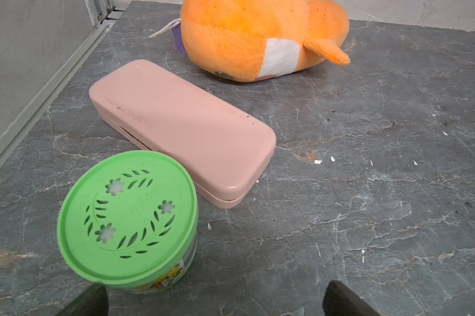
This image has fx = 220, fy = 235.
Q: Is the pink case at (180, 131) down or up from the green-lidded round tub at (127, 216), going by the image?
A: up
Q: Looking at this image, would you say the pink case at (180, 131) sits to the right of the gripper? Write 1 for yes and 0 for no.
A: 0
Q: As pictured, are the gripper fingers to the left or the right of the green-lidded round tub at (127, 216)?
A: right
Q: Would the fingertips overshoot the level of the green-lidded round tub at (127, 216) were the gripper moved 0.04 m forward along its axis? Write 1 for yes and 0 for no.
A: 1
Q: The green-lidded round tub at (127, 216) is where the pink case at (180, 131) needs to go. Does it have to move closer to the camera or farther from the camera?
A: closer
